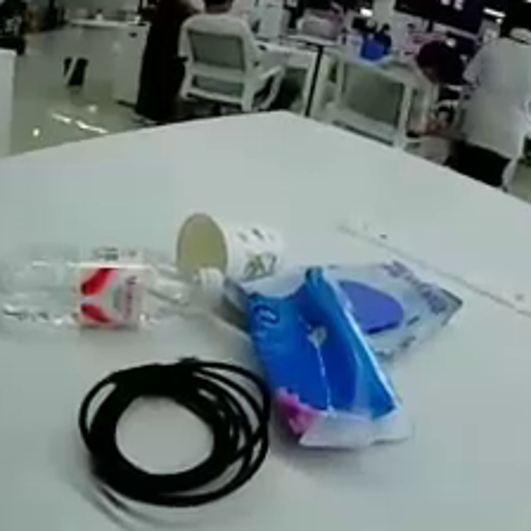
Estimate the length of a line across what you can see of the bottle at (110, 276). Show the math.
Real span ~ 6.0 cm
Edges: (110, 247), (110, 325)
Span in the image = 325 - 247 = 78 px
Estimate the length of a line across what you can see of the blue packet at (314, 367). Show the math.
Real span ~ 7.2 cm
Edges: (273, 389), (366, 342)
Span in the image = sqrt((366 - 273)**2 + (389 - 342)**2) = 104 px
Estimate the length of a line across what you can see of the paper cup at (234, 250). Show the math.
Real span ~ 9.4 cm
Edges: (178, 239), (280, 259)
Span in the image = sqrt((280 - 178)**2 + (259 - 239)**2) = 104 px
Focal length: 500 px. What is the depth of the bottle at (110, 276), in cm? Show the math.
Depth = focal length * real span / span in the image = 500 * 6.0 / 78 = 38.5 cm
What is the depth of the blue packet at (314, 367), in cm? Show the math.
Depth = focal length * real span / span in the image = 500 * 7.2 / 104 = 34.6 cm
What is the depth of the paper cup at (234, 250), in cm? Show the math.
Depth = focal length * real span / span in the image = 500 * 9.4 / 104 = 45.2 cm
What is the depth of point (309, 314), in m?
0.376
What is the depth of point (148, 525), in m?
0.244
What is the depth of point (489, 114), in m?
2.375
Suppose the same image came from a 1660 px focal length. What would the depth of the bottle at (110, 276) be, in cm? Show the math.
Depth = focal length * real span / span in the image = 1660 * 6.0 / 78 = 127.7 cm
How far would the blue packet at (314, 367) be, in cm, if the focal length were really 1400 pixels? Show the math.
Depth = focal length * real span / span in the image = 1400 * 7.2 / 104 = 96.9 cm
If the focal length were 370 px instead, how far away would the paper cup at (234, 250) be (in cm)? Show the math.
Depth = focal length * real span / span in the image = 370 * 9.4 / 104 = 33.4 cm
